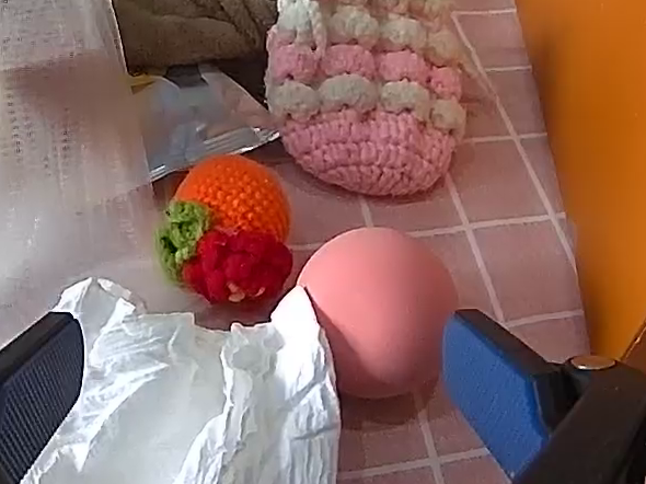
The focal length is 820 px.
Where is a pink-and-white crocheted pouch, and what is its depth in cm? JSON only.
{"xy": [364, 91], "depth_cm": 31.6}
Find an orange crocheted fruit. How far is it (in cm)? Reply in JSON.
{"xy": [234, 198], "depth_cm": 28.0}
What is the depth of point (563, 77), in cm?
33.9
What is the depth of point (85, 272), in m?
0.281
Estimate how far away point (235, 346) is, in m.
0.243
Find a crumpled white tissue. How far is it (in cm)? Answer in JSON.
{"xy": [194, 430], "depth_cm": 22.8}
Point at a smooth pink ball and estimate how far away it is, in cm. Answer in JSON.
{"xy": [377, 310], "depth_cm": 24.1}
